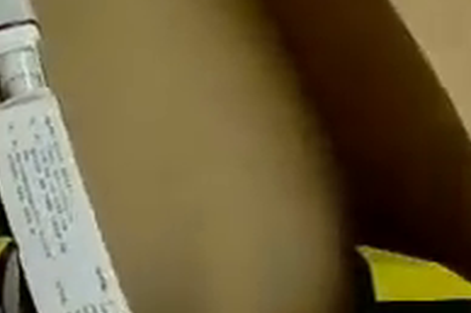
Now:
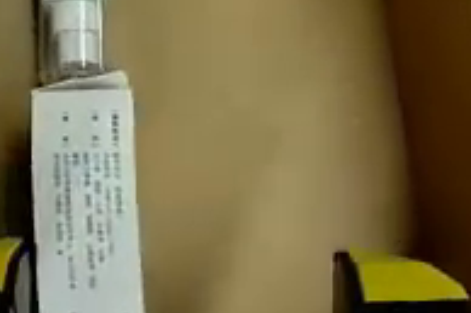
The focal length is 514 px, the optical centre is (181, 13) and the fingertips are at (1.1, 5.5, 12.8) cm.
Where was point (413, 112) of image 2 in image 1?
[315, 80]
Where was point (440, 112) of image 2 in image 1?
[333, 70]
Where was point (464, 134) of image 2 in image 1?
[355, 78]
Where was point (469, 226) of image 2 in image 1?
[390, 161]
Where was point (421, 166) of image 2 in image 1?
[329, 114]
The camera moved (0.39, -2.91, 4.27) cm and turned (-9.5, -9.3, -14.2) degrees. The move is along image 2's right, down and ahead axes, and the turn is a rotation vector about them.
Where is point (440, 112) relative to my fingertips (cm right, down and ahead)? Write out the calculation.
Same point in image 1: (333, 70)
Lens distortion: too large to triangulate
Depth by eye ≈ 16.9 cm
Right of the camera ≈ 9.5 cm
Down from the camera ≈ 3.6 cm
From the fingertips = (right, down, depth) − fingertips = (9.5, 3.6, 16.9) − (1.1, 5.5, 12.8) = (8.4, -1.9, 4.1) cm
Between the fingers? no
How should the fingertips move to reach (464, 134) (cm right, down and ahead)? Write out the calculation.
Same point in image 1: (355, 78)
Lens distortion: too large to triangulate
Depth by eye ≈ 15.3 cm
Right of the camera ≈ 9.7 cm
Down from the camera ≈ 4.1 cm
From the fingertips = (right, down, depth) − fingertips = (9.7, 4.1, 15.3) − (1.1, 5.5, 12.8) = (8.6, -1.4, 2.5) cm
Between the fingers? no
